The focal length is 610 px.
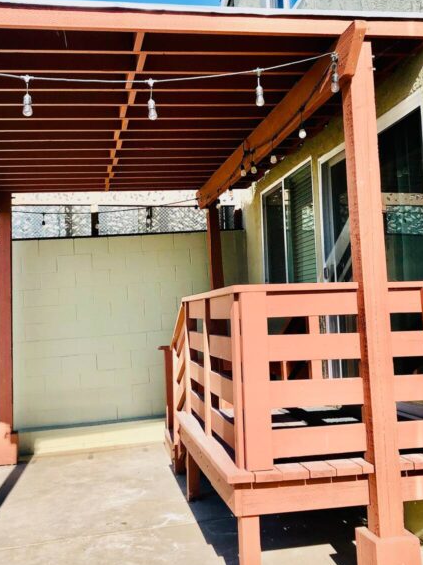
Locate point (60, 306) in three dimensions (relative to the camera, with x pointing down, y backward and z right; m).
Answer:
(0.28, -7.27, -1.79)

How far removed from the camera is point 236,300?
292 centimetres

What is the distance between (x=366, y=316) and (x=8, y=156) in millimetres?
3784

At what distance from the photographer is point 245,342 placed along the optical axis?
113 inches

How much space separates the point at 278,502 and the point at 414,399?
32.3 inches

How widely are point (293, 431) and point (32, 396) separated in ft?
16.2

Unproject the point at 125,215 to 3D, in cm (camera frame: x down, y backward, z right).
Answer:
(-85, -758, -108)

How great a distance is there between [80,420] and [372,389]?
5054 millimetres

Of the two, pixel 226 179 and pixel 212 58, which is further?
pixel 226 179

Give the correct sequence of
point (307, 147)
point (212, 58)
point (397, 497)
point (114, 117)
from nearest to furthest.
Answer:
point (397, 497)
point (212, 58)
point (114, 117)
point (307, 147)

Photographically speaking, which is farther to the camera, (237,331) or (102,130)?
(102,130)

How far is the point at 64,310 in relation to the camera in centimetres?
727

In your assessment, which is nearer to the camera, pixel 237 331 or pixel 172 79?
pixel 237 331

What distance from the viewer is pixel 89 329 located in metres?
7.31

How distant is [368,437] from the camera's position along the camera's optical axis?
293 cm

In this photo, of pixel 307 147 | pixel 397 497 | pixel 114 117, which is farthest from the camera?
pixel 307 147

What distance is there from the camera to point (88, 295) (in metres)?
7.33

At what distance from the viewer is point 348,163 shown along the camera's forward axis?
3049 millimetres

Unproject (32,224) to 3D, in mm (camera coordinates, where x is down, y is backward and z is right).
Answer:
(-725, -7499, -2214)

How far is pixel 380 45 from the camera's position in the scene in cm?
335

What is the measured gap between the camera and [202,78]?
11.7ft

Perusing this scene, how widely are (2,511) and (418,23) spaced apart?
4471 millimetres

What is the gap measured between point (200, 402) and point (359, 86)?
2.35 metres
